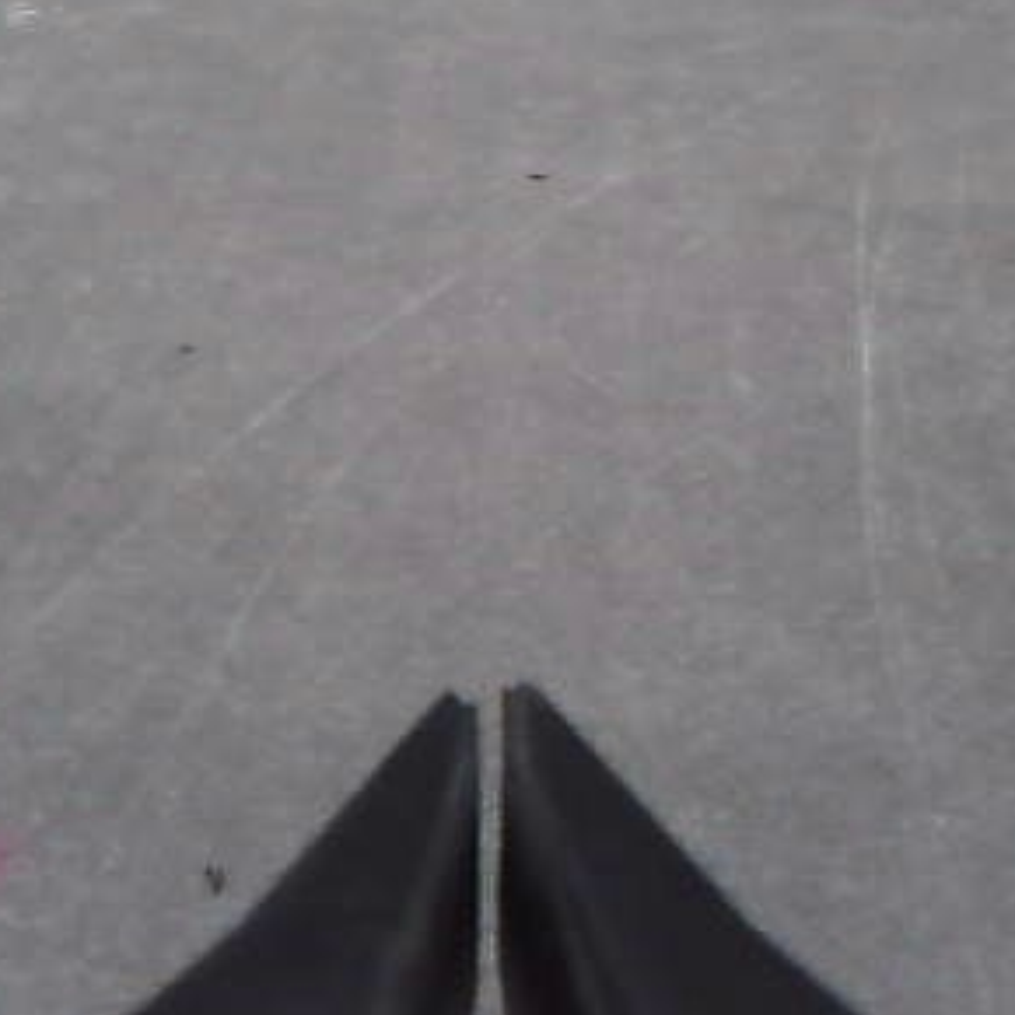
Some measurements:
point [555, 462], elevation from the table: 0.000 metres.
